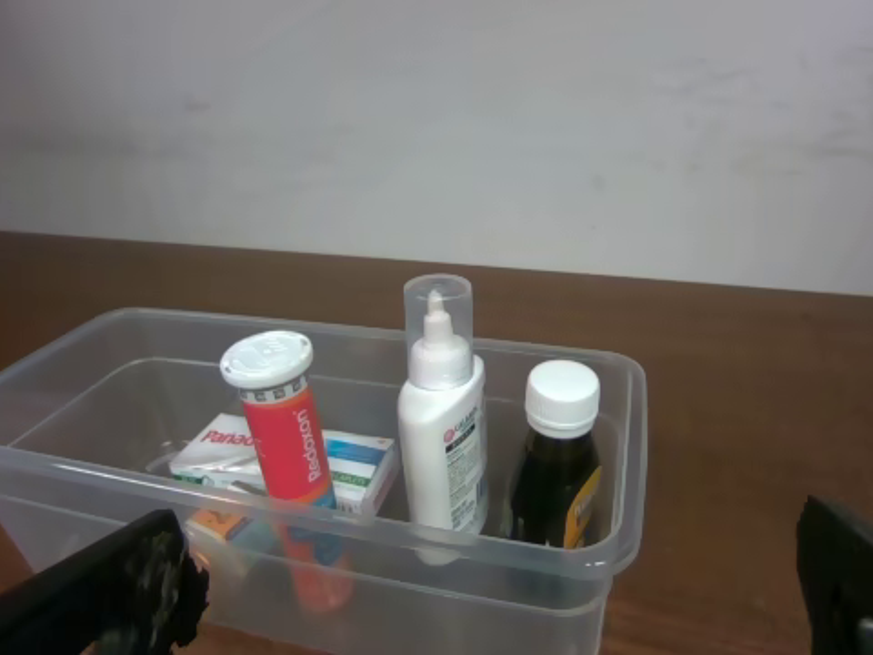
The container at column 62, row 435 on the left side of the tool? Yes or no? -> yes
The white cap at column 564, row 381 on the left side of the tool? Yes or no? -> no
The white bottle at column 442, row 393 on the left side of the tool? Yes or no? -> yes
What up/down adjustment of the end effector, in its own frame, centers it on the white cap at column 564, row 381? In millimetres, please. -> The up/down move of the end effector in its own frame that lines it up with the white cap at column 564, row 381 is 51 mm down.
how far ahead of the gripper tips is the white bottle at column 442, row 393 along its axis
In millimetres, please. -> Around 156 mm to go.
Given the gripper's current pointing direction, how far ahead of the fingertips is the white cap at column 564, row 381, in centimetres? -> Still 14.1 cm.
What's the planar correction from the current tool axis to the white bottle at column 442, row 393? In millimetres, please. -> Shift 12 mm to the left and 66 mm down.
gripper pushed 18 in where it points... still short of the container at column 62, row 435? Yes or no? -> no
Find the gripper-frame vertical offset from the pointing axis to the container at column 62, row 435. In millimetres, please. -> In the gripper's own frame, the vertical correction needed to align with the container at column 62, row 435 is 123 mm down.
